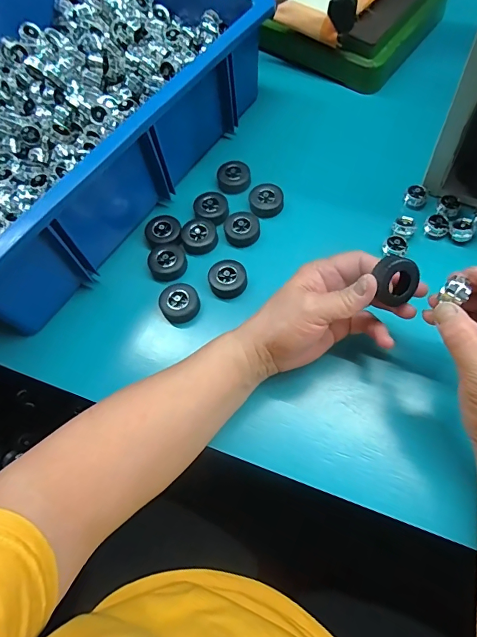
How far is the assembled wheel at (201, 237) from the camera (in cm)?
42.2
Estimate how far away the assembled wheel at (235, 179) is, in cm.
45.5
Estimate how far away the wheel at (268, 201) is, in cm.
43.9
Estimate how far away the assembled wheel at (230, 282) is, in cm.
39.8
